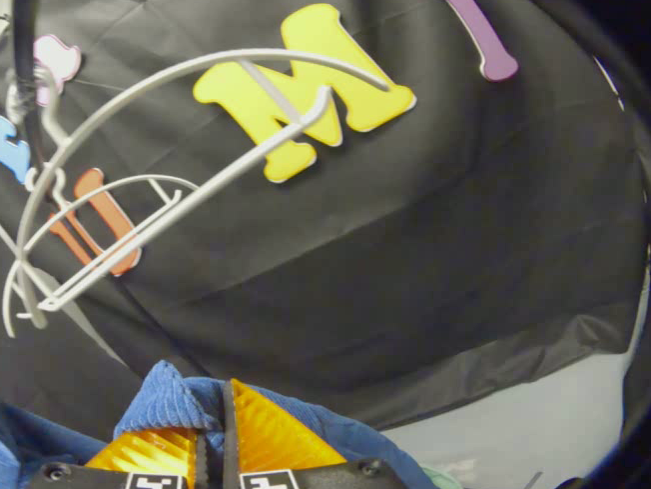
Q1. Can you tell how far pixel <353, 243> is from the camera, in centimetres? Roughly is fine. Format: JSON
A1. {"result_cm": 71}

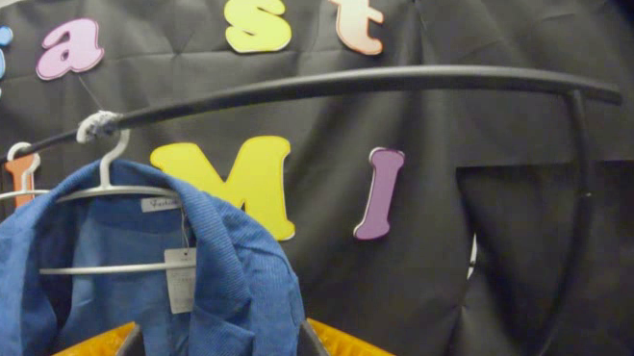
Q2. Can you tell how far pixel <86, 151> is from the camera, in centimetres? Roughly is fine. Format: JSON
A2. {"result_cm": 61}

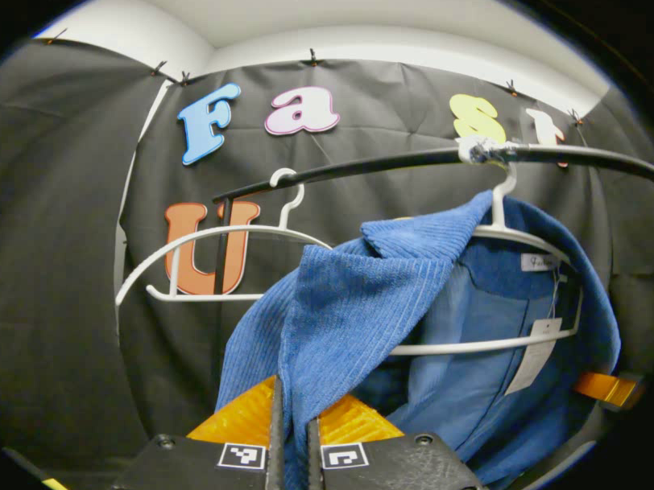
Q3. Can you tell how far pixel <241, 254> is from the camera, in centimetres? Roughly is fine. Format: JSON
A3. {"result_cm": 60}

